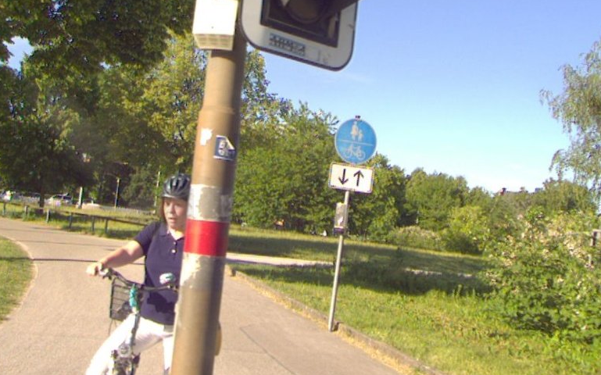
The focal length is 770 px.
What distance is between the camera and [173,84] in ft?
81.2

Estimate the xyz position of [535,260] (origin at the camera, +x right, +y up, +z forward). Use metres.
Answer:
(4.07, -1.23, 13.74)

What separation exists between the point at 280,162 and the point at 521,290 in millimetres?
44727

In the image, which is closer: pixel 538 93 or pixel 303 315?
pixel 303 315

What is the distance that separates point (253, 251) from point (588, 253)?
15.5 m

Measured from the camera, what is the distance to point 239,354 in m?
8.22

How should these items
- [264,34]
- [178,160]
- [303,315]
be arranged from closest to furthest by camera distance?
[264,34], [303,315], [178,160]

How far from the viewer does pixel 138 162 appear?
90.6ft

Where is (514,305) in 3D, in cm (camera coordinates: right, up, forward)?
(378, -203, 1398)

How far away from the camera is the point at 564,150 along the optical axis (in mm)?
34167

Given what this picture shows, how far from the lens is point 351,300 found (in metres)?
14.2

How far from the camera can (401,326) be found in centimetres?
1154

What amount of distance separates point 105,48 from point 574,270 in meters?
8.71

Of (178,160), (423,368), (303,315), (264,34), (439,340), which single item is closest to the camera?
(264,34)

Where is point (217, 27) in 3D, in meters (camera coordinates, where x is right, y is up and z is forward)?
(-0.36, 0.66, 3.31)

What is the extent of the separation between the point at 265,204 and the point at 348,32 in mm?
54170

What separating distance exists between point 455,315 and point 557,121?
23003mm

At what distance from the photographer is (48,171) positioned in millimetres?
34530

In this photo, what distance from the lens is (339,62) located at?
138 inches

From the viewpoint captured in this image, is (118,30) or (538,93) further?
(538,93)

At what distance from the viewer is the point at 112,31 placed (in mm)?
13369

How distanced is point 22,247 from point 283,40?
16243 millimetres

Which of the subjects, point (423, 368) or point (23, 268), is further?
point (23, 268)
